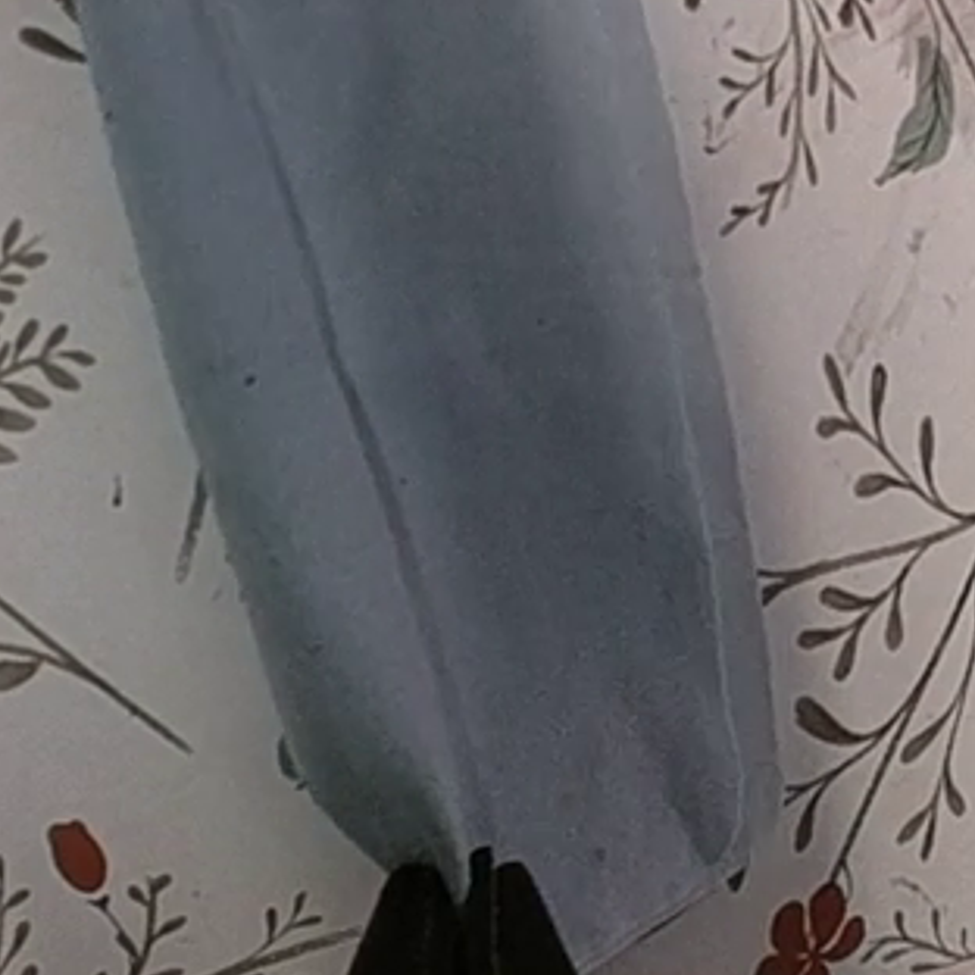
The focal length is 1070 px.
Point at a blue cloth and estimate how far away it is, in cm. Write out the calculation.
Pixel: (364, 35)
Endpoints: (189, 426), (703, 305)
Span in the image = √((703 - 189)² + (426 - 305)²) = 528 px
Actual span ≈ 6.1 cm
Distance = focal length · actual span / span in the image = 1070 · 6.1 / 528 = 12.4 cm
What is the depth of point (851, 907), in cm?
12.6
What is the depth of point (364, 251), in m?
0.113
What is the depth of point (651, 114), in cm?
12.6
